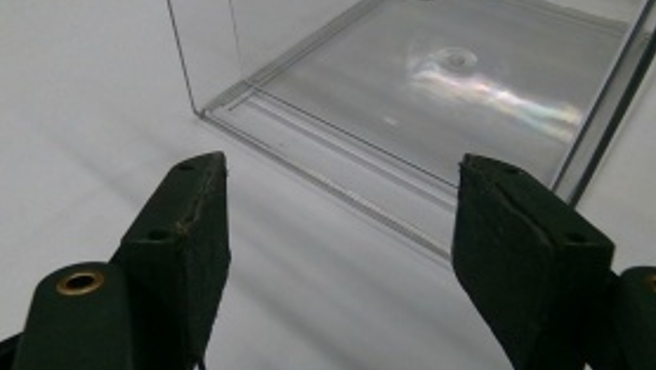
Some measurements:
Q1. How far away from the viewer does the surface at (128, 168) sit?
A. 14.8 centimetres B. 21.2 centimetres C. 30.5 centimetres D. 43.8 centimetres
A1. B

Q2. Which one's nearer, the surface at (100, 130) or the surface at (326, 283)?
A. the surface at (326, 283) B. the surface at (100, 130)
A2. A

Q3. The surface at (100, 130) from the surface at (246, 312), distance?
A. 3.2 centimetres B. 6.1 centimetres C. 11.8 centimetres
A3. C

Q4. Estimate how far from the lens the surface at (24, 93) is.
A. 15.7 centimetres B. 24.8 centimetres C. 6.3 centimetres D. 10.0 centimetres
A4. B

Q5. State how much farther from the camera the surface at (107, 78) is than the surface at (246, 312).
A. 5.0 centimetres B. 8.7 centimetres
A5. B

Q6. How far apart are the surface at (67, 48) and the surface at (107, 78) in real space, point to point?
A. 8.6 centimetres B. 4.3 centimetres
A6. B

